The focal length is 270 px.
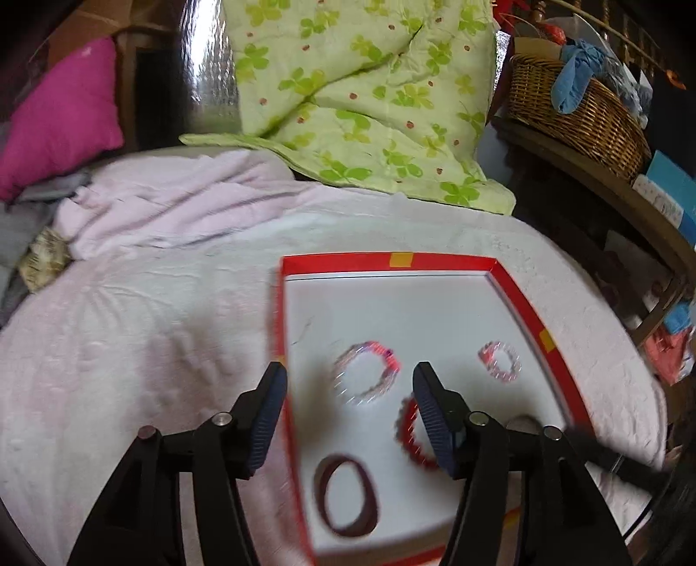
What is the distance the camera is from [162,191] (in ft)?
0.985

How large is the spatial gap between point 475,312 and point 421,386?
0.193 metres

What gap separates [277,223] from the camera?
370 mm

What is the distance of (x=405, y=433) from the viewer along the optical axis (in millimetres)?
169

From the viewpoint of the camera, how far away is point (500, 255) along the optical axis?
1.272 feet

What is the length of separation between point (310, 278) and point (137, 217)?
287 millimetres

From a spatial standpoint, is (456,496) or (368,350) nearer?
(456,496)

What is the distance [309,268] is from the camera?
10.41 inches

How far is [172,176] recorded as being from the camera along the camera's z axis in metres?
0.319

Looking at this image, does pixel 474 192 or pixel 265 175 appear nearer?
pixel 265 175

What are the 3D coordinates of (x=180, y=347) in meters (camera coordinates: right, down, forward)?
(-0.142, 0.041, 0.192)

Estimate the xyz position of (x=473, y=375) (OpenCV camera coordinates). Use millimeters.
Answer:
(111, 68, 212)

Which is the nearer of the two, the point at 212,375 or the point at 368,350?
the point at 212,375

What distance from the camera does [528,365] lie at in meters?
0.227

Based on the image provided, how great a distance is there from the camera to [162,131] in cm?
55.3

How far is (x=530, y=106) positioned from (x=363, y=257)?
0.678 meters

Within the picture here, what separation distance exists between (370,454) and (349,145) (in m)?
0.611
